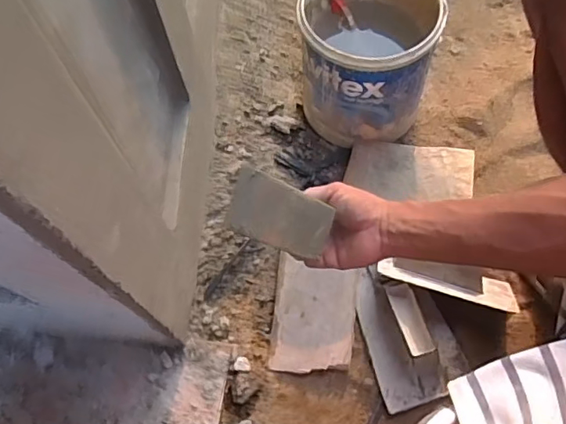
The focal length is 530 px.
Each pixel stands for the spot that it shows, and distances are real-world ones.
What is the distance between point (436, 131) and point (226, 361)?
0.45m

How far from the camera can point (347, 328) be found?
0.63 m

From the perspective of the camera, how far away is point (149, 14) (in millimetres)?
496

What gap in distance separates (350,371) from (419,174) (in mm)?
270

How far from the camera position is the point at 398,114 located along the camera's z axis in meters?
0.71

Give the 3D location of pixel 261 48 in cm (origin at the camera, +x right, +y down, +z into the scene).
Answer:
(-3.4, -26.3, 84.9)

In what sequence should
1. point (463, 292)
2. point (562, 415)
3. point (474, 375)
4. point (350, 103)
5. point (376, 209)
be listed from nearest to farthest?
point (562, 415), point (474, 375), point (376, 209), point (463, 292), point (350, 103)

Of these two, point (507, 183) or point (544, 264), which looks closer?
point (544, 264)

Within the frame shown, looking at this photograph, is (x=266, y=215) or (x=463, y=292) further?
(x=463, y=292)

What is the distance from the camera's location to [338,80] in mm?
660

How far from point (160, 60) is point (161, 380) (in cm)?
35.8

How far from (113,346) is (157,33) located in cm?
36.0

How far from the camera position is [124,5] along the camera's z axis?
45.0 cm

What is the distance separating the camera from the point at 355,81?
0.65 m

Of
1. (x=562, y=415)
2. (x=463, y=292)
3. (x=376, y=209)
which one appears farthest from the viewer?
(x=463, y=292)

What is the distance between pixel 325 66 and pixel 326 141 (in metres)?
0.15

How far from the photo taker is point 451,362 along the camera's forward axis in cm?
61.3

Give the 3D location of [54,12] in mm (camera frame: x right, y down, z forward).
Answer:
(-139, -122, 322)

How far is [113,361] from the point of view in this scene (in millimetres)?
623

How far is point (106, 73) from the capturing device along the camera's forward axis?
16.20 inches

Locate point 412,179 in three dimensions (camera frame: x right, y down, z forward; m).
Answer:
(0.171, -0.043, 0.697)

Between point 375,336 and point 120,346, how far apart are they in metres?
0.30

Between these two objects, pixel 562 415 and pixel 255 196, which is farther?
pixel 255 196
